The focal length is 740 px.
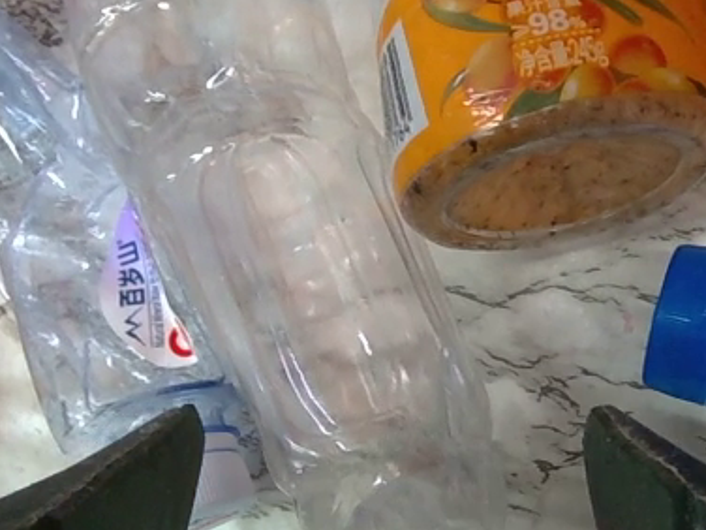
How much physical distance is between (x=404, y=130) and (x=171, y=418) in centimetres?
6.9

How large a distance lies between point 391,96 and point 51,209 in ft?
0.50

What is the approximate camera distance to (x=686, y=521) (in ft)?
0.29

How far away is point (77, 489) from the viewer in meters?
0.10

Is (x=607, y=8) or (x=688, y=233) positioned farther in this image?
(x=688, y=233)

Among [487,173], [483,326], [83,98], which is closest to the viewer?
[487,173]

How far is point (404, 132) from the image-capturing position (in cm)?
12.8

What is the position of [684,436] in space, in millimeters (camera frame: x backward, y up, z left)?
(-158, -39, -75)

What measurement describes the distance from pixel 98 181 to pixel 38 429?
8.3 centimetres

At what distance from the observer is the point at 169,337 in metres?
0.18

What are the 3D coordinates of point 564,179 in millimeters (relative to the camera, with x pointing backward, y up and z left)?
(-132, 15, -38)

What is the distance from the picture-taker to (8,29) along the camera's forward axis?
0.807ft

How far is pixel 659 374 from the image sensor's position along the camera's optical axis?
132mm

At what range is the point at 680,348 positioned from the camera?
12.8 cm

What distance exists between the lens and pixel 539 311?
174 millimetres

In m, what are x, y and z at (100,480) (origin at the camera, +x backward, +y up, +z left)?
(-0.108, -0.031, 0.036)

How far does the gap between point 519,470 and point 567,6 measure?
108mm

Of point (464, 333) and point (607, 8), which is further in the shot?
point (464, 333)

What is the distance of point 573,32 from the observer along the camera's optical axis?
114 mm

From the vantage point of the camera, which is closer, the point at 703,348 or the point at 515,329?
the point at 703,348

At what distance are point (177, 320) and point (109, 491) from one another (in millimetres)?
78

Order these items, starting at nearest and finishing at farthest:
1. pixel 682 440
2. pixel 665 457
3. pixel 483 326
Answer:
pixel 665 457, pixel 682 440, pixel 483 326

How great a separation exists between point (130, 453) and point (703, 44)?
11.5 centimetres
